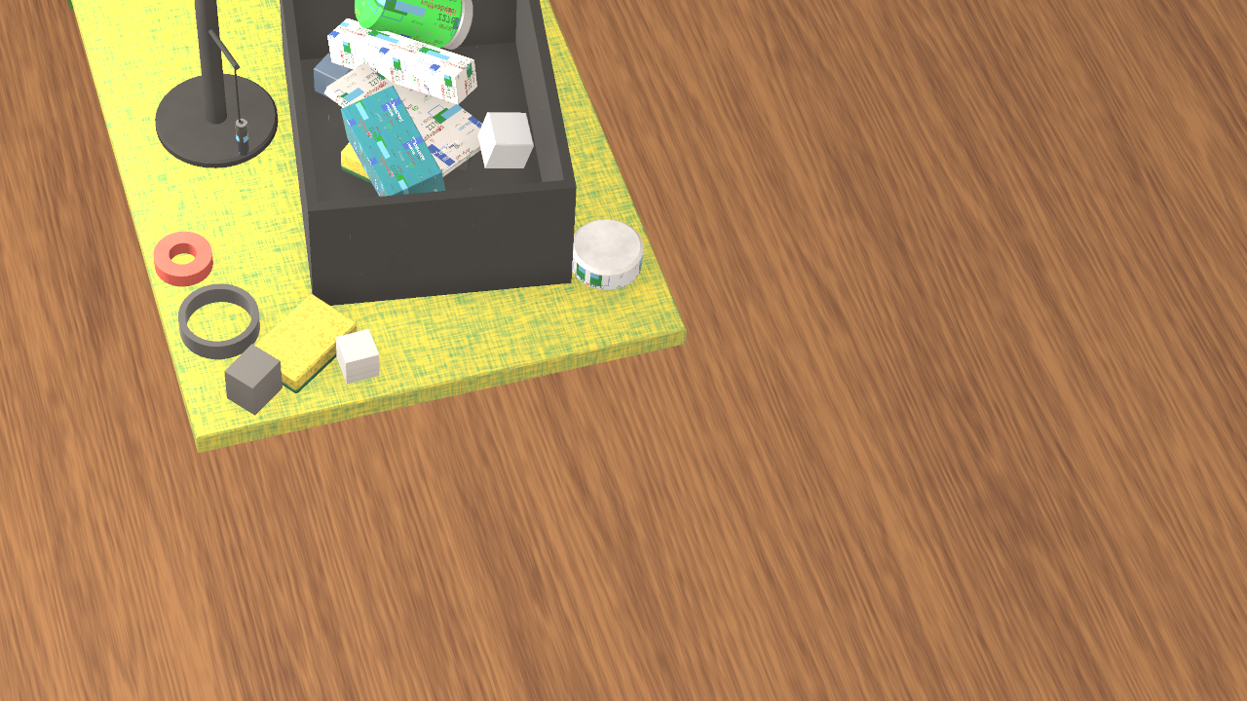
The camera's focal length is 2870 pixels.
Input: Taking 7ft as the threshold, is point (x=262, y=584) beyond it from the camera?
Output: yes
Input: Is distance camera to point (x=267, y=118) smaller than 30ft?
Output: yes
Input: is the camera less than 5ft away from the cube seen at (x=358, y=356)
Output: no
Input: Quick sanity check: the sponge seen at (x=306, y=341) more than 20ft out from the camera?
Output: no
